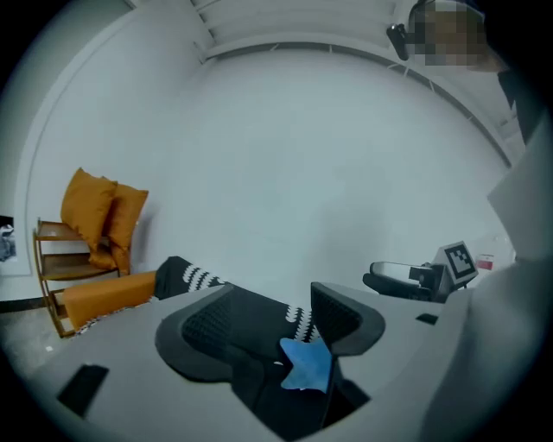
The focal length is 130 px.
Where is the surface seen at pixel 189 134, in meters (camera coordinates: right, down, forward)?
(-0.649, -0.661, 0.778)

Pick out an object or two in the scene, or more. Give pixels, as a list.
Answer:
- distant star cushion (307, 363)

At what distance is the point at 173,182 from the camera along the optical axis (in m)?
0.761

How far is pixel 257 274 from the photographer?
0.603 metres

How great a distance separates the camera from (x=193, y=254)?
68.2cm

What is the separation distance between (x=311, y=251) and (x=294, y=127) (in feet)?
2.204

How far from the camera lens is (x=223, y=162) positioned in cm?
69.4

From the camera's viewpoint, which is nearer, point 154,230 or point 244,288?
point 244,288

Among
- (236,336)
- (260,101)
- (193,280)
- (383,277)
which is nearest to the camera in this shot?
(383,277)

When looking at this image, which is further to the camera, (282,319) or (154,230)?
(154,230)

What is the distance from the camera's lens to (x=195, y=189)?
71.7 cm

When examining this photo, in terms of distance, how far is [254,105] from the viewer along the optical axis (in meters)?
0.696

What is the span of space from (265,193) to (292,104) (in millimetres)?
610

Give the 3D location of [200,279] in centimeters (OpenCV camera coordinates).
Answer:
(-38.3, 30.3, 58.7)

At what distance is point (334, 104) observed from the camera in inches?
23.68

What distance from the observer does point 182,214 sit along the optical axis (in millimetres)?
722

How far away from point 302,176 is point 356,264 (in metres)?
0.487

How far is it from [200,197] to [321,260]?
2.444 ft
